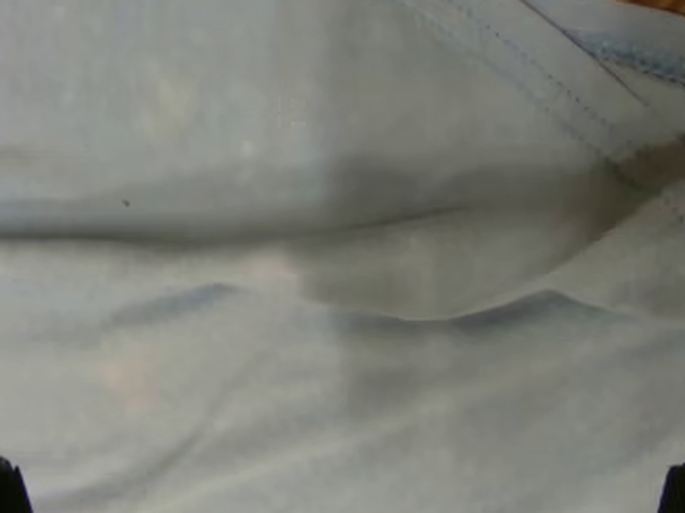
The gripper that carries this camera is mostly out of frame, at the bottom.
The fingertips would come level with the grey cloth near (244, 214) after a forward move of 11.2 centimeters.
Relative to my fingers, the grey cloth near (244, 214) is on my left.
